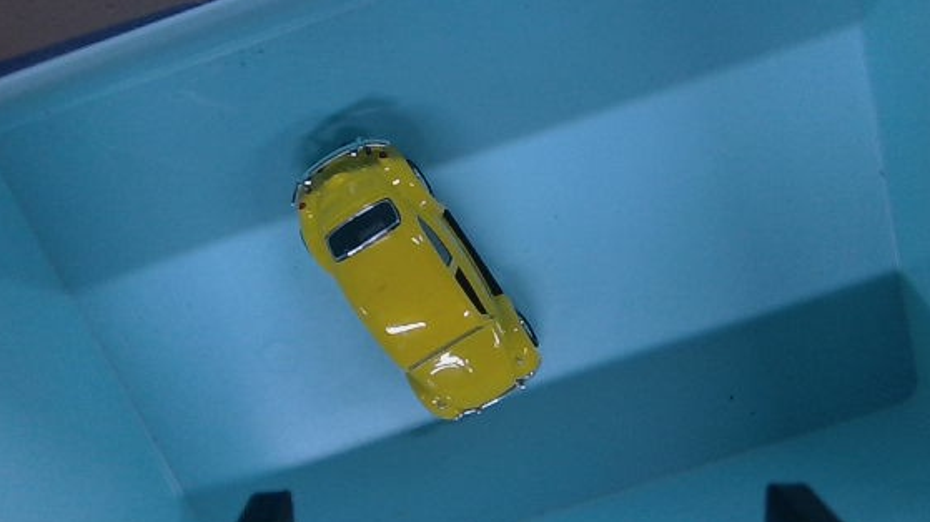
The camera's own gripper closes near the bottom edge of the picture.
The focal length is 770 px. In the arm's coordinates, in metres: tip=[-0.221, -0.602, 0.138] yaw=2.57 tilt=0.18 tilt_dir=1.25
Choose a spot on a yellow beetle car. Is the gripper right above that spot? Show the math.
Yellow beetle car: at (415, 280)
Going straight down, the gripper lands at: (492, 331)
Error right in the image ~ -0.024 m
Error up in the image ~ 0.019 m
Image right, in the arm's axes = (cos(yaw), sin(yaw)) = (cos(2.57), sin(2.57)) = (-0.841, 0.541)
Image up, in the arm's axes = (-sin(yaw), cos(yaw)) = (-0.541, -0.841)
Move = error right * image right + error up * image up = -0.024 * (-0.841, 0.541) + 0.019 * (-0.541, -0.841) = (0.010, -0.029) m
Target = tip + move = (-0.221, -0.602) + (0.010, -0.029) = (-0.211, -0.631) m
Distance to move = sqrt(0.010**2 + (-0.029)**2) = 0.031 m
Lined up (within 0.02 m)? 0.031 >= 0.02, so no
